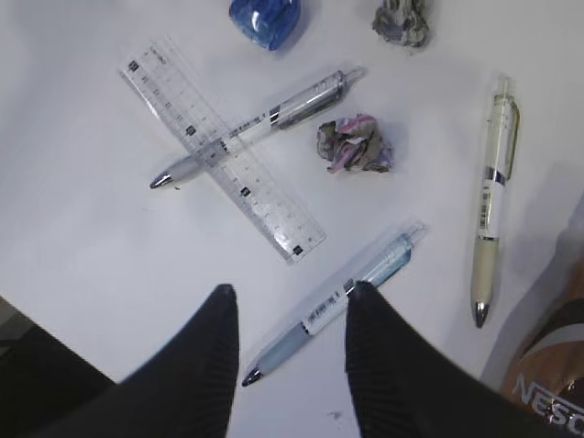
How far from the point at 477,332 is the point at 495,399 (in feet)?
0.761

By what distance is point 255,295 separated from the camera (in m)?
0.295

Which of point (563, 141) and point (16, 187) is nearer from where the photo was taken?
point (563, 141)

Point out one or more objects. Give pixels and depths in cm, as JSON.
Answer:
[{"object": "cream pen", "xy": [492, 201], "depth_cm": 26.5}, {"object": "ruler", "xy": [219, 146], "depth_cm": 27.8}, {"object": "silver pen", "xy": [256, 127], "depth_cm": 27.6}, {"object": "light-blue pen", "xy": [337, 302], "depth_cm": 27.9}, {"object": "coffee bottle", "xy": [548, 366], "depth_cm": 23.6}]

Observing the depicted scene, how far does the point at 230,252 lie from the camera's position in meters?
0.294

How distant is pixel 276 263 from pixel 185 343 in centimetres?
20.4

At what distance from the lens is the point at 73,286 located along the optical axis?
0.308m

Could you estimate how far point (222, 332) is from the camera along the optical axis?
0.322ft

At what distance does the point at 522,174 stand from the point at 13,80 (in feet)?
1.090

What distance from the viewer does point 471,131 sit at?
272 mm

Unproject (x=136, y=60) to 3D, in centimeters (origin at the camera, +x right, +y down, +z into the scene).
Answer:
(-9.4, -9.5, 26.9)

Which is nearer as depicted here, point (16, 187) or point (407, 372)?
point (407, 372)

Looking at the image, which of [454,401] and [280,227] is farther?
[280,227]

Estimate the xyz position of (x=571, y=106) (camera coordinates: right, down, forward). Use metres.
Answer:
(0.165, -0.066, 0.265)

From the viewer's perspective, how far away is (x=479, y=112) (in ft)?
0.889

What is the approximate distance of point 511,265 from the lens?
276 millimetres

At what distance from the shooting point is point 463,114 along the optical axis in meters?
0.272

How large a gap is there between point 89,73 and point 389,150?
0.657 feet
